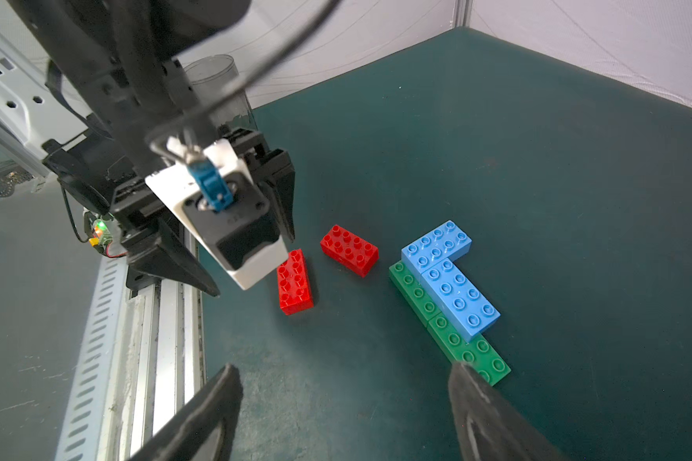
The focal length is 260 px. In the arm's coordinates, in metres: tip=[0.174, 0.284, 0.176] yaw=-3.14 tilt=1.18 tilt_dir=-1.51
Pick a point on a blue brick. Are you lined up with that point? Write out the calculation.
Blue brick: at (456, 296)
Spot straight below the gripper: (360, 437)
Error right in the image ~ 0.095 m
Error up in the image ~ 0.095 m
Image right, in the arm's axes = (cos(yaw), sin(yaw)) = (cos(-3.14), sin(-3.14)) = (-1.000, -0.002)
Image up, in the arm's axes = (-sin(yaw), cos(yaw)) = (0.002, -1.000)
Move = error right * image right + error up * image up = 0.095 * (-1.000, -0.002) + 0.095 * (0.002, -1.000) = (-0.095, -0.095) m
Target = tip + move = (0.174, 0.284) + (-0.095, -0.095) = (0.079, 0.189) m
Length of the move = sqrt((-0.095)**2 + (-0.095)**2) = 0.134 m
Lined up (within 0.02 m)? 0.134 >= 0.02, so no
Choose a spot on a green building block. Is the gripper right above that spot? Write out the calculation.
Green building block: at (474, 353)
Spot straight below the gripper: (360, 437)
Error right in the image ~ 0.104 m
Error up in the image ~ 0.055 m
Image right, in the arm's axes = (cos(yaw), sin(yaw)) = (cos(-3.14), sin(-3.14)) = (-1.000, -0.002)
Image up, in the arm's axes = (-sin(yaw), cos(yaw)) = (0.002, -1.000)
Move = error right * image right + error up * image up = 0.104 * (-1.000, -0.002) + 0.055 * (0.002, -1.000) = (-0.104, -0.055) m
Target = tip + move = (0.174, 0.284) + (-0.104, -0.055) = (0.070, 0.229) m
Length of the move = sqrt((-0.104)**2 + (-0.055)**2) = 0.118 m
Lined up (within 0.02 m)? 0.118 >= 0.02, so no
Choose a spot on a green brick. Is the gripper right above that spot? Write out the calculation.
Green brick: at (417, 297)
Spot straight below the gripper: (360, 437)
Error right in the image ~ 0.063 m
Error up in the image ~ 0.104 m
Image right, in the arm's axes = (cos(yaw), sin(yaw)) = (cos(-3.14), sin(-3.14)) = (-1.000, -0.002)
Image up, in the arm's axes = (-sin(yaw), cos(yaw)) = (0.002, -1.000)
Move = error right * image right + error up * image up = 0.063 * (-1.000, -0.002) + 0.104 * (0.002, -1.000) = (-0.063, -0.104) m
Target = tip + move = (0.174, 0.284) + (-0.063, -0.104) = (0.111, 0.180) m
Length of the move = sqrt((-0.063)**2 + (-0.104)**2) = 0.122 m
Lined up (within 0.02 m)? 0.122 >= 0.02, so no
